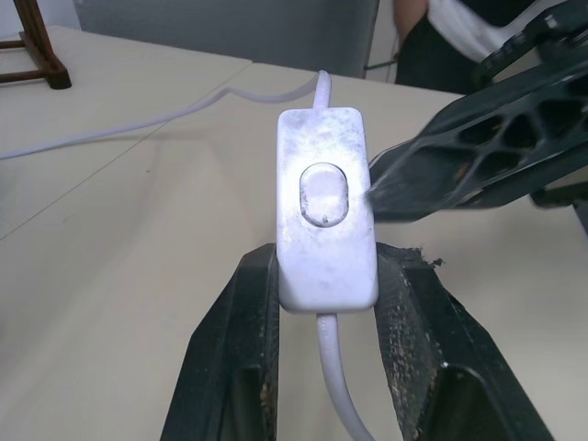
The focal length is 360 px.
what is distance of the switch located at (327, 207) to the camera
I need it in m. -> approximately 0.093 m
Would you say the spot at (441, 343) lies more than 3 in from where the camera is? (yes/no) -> no
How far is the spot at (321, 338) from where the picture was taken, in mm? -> approximately 91 mm
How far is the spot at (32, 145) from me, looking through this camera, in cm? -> approximately 33.8 cm
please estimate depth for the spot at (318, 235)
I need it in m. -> approximately 0.091 m
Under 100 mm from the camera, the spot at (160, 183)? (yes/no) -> no
